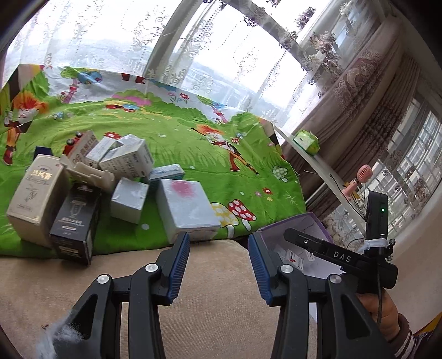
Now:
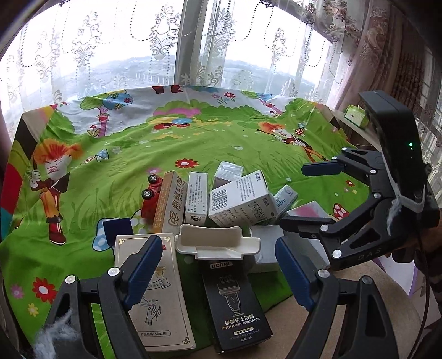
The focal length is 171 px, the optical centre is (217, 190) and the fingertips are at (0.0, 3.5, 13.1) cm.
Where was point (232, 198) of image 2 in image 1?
[117, 154]
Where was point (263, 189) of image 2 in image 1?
[135, 149]
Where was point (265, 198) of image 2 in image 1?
[134, 154]
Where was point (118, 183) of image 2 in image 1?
[59, 136]
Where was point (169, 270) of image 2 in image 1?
[53, 176]
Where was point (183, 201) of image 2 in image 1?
[88, 151]
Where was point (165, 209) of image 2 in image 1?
[74, 152]
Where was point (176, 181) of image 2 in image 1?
[90, 137]
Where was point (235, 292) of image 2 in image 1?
[81, 205]
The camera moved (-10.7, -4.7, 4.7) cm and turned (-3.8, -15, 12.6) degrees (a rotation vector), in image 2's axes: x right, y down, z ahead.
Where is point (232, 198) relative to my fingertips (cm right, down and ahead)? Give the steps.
In image 1: (117, 154)
Lens distortion: too large to triangulate
Estimated depth ≈ 18.0 cm
Right of the camera = (x - centre x) · depth / focal length = (232 - 217) · 18.0 / 171 = 1.6 cm
Down from the camera = (y - centre y) · depth / focal length = (198 - 190) · 18.0 / 171 = 0.8 cm
From the fingertips = (right, down, depth) - fingertips = (1.6, 0.8, 18.0) - (0.0, 3.5, 13.1) = (1.6, -2.7, 4.9) cm
If I closed now, would that point be between the fingertips? no
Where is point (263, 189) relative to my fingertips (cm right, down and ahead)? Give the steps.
In image 1: (135, 149)
Lens distortion: too large to triangulate
Estimated depth ≈ 16.4 cm
Right of the camera = (x - centre x) · depth / focal length = (263 - 217) · 16.4 / 171 = 4.4 cm
Down from the camera = (y - centre y) · depth / focal length = (189 - 190) · 16.4 / 171 = -0.1 cm
From the fingertips = (right, down, depth) - fingertips = (4.4, -0.1, 16.4) - (0.0, 3.5, 13.1) = (4.4, -3.6, 3.3) cm
If I closed now, would that point be between the fingertips? no
